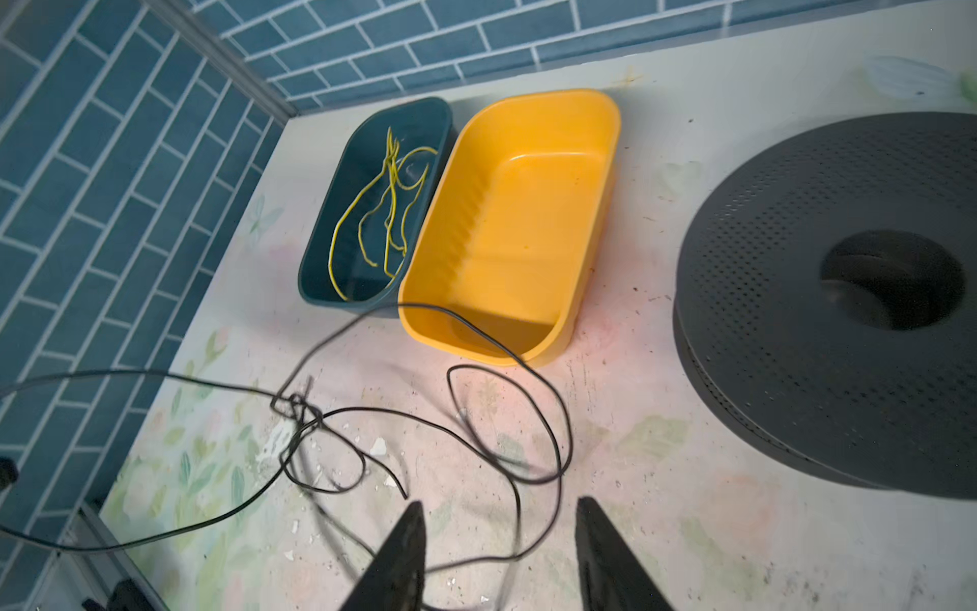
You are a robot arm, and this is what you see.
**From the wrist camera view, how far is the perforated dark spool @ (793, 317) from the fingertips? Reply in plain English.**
The gap between the jaw tips and the perforated dark spool @ (793, 317) is about 7.9 in.

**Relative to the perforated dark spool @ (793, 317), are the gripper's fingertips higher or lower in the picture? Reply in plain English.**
The gripper's fingertips are lower in the picture.

